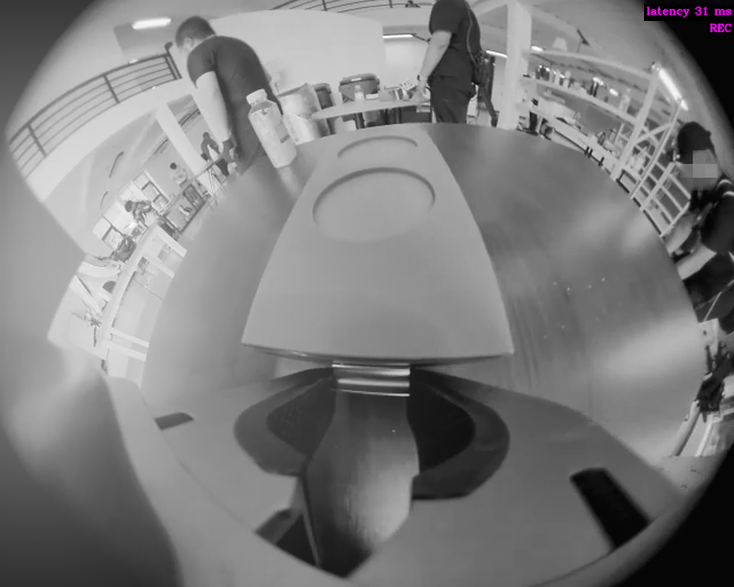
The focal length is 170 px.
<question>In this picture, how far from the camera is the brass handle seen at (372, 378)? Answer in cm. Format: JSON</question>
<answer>{"value_cm": 8.7}</answer>
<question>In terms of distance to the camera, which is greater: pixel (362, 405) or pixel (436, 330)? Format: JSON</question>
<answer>{"value": "pixel (362, 405)"}</answer>
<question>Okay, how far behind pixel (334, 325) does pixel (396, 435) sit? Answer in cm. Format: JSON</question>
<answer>{"value_cm": 2.5}</answer>
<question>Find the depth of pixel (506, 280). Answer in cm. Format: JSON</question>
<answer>{"value_cm": 13.5}</answer>
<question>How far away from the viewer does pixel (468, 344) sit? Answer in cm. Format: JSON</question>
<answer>{"value_cm": 6.2}</answer>
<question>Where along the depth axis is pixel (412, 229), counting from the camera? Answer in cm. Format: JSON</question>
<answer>{"value_cm": 9.3}</answer>
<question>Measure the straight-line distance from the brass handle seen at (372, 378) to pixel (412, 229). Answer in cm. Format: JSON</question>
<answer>{"value_cm": 8.5}</answer>
